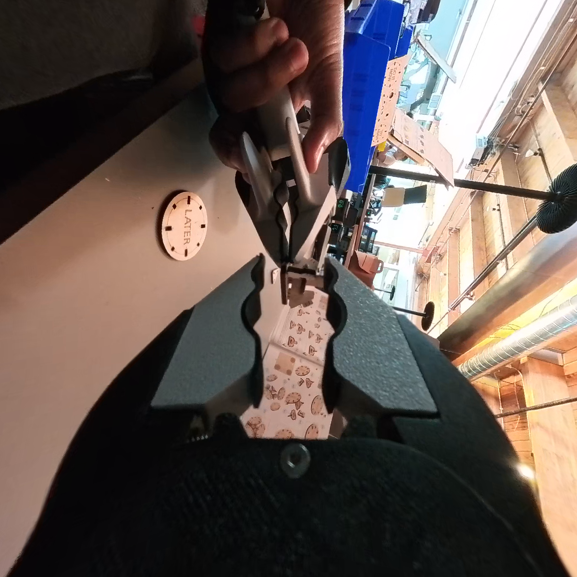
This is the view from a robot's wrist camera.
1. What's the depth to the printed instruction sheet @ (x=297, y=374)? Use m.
Somewhere near 0.527 m.
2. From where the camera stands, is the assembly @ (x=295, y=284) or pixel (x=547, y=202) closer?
It looks like the assembly @ (x=295, y=284) is nearer.
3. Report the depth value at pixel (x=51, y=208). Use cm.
It's 11.7 cm away.
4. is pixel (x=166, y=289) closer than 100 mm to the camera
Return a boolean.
false
